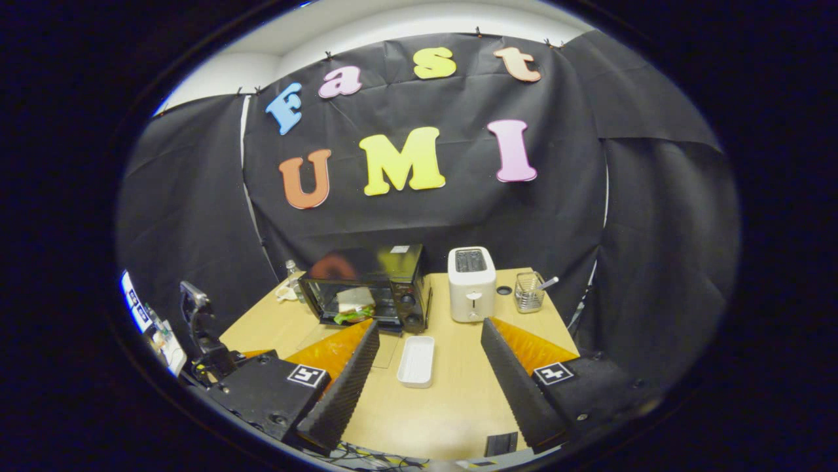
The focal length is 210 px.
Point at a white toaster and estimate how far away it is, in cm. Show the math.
Position in the image: (473, 277)
Endpoints: (449, 285), (495, 282)
Size in pixels = sqrt((495 - 449)^2 + (285 - 282)^2) = 46 px
True size: about 10.8 cm
Distance from the camera = focal length * true size / size in pixels = 210 * 10.8 / 46 = 49.3 cm
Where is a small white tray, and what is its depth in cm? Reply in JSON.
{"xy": [417, 356], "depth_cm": 42.8}
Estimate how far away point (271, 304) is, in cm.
68.3
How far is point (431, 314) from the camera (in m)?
0.57
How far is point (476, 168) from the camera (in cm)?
76.8
